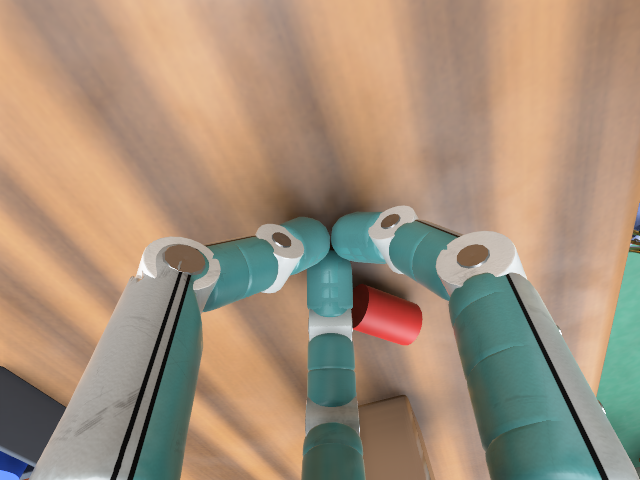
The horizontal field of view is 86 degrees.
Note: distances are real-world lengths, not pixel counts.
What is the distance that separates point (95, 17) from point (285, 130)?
5.9 centimetres

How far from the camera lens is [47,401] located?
0.188 metres

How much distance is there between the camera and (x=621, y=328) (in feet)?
5.203

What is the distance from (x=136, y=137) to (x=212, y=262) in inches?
2.30

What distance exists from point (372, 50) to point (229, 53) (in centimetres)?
4.2

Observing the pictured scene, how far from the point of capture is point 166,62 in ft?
0.329

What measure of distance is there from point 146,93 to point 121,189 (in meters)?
0.037

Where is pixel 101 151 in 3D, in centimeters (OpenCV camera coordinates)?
(-7.3, -2.9, 11.4)

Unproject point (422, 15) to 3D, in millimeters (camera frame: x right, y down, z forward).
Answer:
(29, -64, 97)

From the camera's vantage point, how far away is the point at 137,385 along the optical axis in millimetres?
55

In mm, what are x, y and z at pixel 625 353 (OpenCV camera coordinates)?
(1516, 563, 1704)

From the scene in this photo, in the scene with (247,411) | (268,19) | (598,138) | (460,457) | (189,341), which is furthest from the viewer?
(460,457)

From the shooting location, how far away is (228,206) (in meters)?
0.129

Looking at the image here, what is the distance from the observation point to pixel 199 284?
0.077 metres

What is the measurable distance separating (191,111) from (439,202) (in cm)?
9.4

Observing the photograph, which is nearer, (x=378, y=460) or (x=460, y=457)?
(x=378, y=460)

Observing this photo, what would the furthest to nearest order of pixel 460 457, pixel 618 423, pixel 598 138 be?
1. pixel 618 423
2. pixel 460 457
3. pixel 598 138

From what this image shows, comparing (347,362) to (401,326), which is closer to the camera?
(347,362)

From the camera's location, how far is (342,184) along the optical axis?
0.415ft

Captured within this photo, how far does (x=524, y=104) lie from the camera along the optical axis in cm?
11.4

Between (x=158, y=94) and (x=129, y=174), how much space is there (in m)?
0.031

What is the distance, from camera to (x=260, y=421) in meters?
0.219

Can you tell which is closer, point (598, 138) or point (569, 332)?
point (598, 138)
